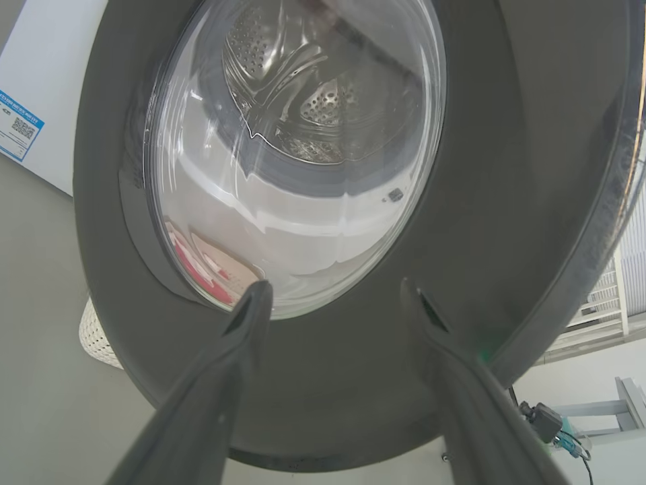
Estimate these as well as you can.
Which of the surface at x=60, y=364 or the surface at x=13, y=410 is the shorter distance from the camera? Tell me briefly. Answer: The surface at x=13, y=410.
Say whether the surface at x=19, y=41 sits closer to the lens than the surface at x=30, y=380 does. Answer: Yes.
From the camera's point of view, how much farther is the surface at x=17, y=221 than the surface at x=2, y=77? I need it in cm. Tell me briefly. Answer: Close to 9.3 centimetres.
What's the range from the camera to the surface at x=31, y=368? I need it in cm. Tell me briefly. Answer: About 47.8 centimetres from the camera.
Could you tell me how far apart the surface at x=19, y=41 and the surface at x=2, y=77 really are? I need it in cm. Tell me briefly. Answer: approx 7.2 centimetres
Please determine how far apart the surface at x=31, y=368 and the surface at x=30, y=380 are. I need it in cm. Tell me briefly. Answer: Estimated: 1.7 centimetres.
